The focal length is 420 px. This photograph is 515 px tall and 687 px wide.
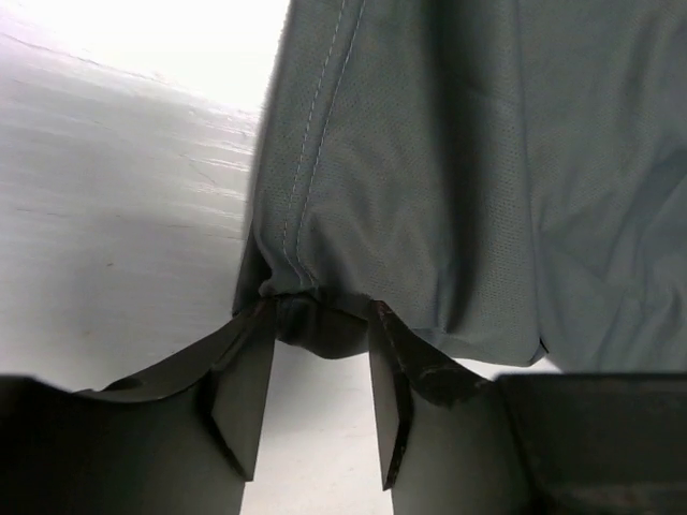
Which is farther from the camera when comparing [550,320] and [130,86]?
[550,320]

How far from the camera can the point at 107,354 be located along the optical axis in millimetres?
140

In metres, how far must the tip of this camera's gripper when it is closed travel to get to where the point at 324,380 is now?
0.045

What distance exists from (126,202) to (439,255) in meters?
0.111

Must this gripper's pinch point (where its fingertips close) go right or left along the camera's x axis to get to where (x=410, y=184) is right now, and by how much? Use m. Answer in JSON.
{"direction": "right", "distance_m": 0.032}

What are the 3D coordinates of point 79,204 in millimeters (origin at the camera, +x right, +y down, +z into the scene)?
(-73, -16, 119)

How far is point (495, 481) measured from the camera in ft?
0.122

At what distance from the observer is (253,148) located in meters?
0.131

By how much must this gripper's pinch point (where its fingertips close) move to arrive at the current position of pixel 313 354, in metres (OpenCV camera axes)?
(-0.003, 0.021, 0.023)

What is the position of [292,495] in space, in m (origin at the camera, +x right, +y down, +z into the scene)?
(-0.021, 0.113, 0.202)

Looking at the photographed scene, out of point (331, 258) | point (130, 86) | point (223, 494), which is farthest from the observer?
point (331, 258)

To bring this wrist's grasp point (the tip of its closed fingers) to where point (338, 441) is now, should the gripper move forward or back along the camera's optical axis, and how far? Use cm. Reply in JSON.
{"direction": "forward", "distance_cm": 4.9}

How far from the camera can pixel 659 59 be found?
0.167m

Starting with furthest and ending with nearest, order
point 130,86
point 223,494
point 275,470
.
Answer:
point 275,470, point 130,86, point 223,494

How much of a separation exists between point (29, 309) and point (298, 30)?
0.115 meters

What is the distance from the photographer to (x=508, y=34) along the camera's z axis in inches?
4.95

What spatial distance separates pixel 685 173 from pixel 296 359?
0.204m

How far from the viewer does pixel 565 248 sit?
191 millimetres

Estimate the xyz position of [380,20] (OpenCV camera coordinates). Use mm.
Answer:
(13, -72, 125)

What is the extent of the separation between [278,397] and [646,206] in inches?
7.61

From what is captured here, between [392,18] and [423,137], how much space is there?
0.038 meters

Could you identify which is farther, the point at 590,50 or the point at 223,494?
the point at 590,50

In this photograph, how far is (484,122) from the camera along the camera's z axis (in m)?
0.136

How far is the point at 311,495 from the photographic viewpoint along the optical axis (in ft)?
0.680

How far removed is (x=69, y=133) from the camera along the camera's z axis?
11.2 centimetres

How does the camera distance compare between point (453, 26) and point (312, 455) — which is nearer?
point (453, 26)
